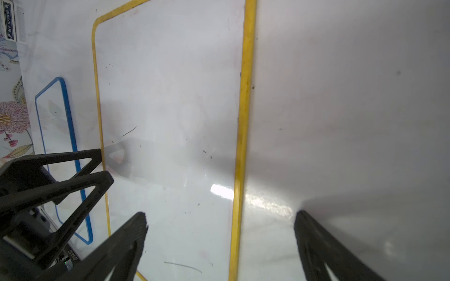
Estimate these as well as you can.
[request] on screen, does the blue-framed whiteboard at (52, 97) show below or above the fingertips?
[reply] above
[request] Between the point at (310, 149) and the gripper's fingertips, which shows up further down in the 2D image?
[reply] the gripper's fingertips
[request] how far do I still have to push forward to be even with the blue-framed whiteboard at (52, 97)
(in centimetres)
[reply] 26.0cm
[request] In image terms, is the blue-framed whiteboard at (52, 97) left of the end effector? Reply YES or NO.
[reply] YES
